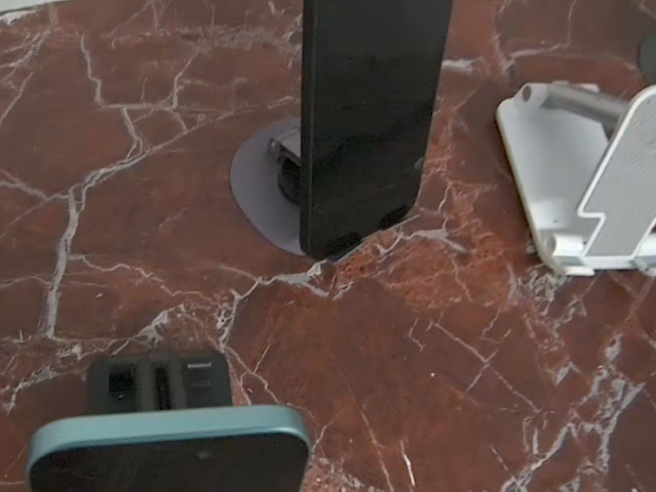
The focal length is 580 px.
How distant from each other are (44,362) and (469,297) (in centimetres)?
23.3

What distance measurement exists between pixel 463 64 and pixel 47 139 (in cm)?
27.9

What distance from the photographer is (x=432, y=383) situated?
324 mm

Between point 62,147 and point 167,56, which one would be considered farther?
point 167,56

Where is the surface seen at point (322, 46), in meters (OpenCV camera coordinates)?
(-0.004, -0.070, 0.227)

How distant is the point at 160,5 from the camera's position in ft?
1.245

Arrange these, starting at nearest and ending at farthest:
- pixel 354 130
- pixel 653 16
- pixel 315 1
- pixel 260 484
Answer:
pixel 260 484
pixel 315 1
pixel 354 130
pixel 653 16

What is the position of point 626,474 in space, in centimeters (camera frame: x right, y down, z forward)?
(14.4, 10.8, 33.5)

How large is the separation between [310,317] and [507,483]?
0.396ft

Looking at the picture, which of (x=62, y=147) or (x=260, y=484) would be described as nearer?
(x=260, y=484)

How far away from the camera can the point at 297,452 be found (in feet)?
0.482

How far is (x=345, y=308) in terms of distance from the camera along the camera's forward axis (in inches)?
12.88

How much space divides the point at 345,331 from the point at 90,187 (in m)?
0.160

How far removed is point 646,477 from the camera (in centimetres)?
33.8

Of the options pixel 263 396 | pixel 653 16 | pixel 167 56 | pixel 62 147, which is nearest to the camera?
pixel 263 396

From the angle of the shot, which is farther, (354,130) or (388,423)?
(388,423)

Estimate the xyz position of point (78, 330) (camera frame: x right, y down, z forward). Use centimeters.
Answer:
(-12.7, 4.0, 27.8)

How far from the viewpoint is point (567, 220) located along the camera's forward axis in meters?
0.381

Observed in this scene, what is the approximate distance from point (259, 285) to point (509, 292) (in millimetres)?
143

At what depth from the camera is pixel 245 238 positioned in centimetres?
32.7

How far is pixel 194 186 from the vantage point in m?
0.331

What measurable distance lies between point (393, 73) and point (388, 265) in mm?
117

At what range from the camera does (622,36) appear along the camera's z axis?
48.1 centimetres
